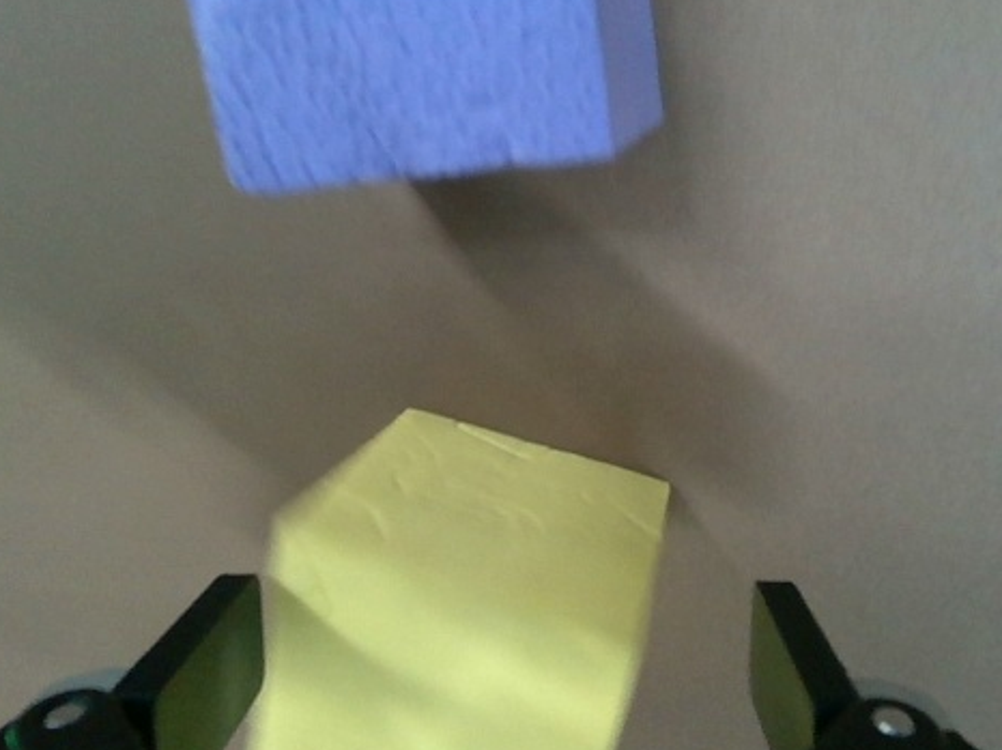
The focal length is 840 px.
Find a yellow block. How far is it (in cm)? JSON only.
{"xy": [461, 583], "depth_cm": 14.0}
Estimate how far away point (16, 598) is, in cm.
24.3
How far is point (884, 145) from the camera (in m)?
0.158
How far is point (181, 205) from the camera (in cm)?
19.3
